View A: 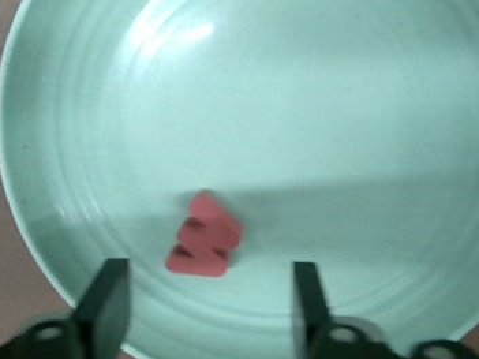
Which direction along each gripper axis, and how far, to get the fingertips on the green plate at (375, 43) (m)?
Right 0.059 m / up 0.082 m / forward 0.039 m
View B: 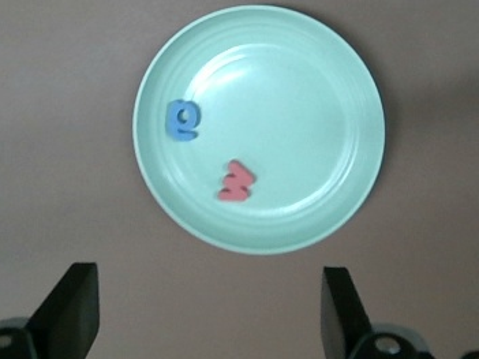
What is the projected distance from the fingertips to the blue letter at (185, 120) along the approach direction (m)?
0.285 m
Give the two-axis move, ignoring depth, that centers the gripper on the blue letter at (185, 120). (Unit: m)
Left 0.039 m / up 0.023 m
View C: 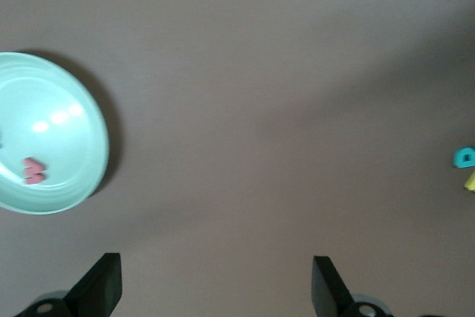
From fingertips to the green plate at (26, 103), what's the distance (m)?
0.357 m
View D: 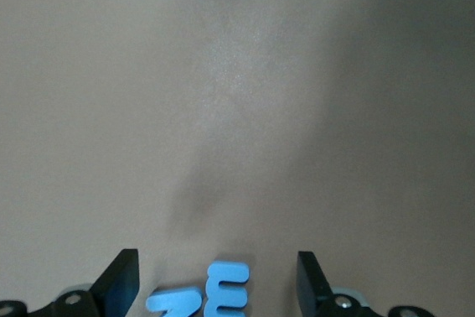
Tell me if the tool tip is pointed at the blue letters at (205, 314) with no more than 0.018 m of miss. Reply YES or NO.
NO
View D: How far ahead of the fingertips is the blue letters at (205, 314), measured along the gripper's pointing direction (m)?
0.015 m
